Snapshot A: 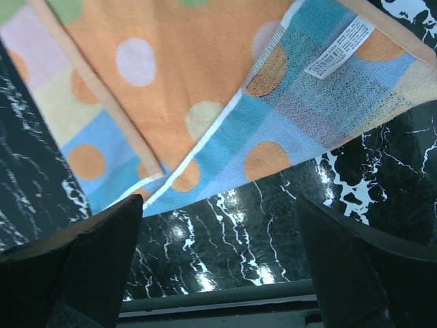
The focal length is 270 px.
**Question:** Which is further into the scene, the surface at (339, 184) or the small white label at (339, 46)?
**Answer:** the surface at (339, 184)

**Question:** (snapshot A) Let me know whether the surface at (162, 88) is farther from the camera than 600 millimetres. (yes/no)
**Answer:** no

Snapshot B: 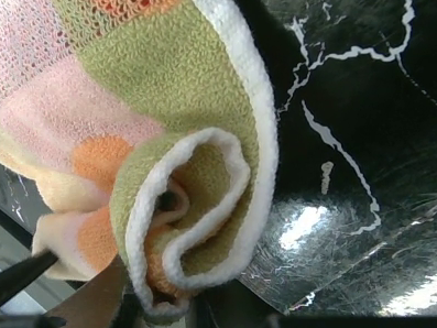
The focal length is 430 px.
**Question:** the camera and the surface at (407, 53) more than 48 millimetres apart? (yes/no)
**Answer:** yes

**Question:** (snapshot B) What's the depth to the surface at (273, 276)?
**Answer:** I'd say 154 millimetres.

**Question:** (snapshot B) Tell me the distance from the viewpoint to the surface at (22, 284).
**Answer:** I'd say 160 millimetres.

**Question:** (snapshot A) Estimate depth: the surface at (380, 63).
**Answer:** Approximately 185 millimetres.

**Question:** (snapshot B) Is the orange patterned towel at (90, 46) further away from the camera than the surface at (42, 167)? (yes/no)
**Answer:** no

